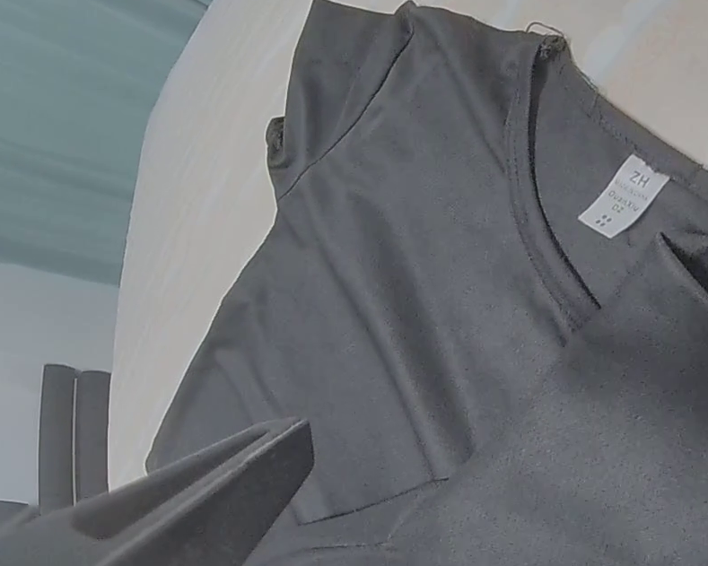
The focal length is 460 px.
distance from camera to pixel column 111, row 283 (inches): 105
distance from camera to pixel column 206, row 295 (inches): 20
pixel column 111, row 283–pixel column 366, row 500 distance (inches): 110
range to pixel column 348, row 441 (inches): 10
